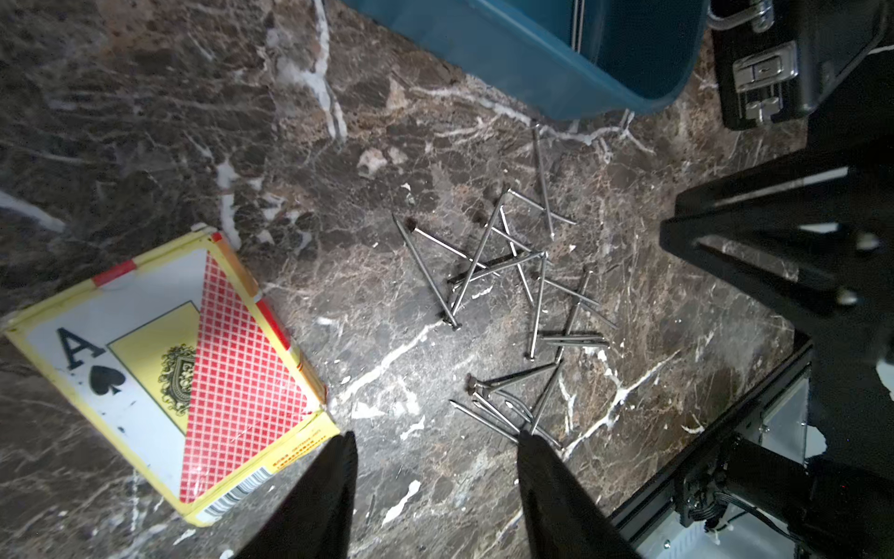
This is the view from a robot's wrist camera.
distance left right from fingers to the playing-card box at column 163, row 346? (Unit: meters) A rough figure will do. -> left 0.11
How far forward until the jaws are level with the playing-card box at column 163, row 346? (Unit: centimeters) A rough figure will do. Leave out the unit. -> 3
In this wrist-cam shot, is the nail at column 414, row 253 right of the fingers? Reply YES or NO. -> NO
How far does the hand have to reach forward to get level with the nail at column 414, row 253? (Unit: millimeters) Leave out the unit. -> 105
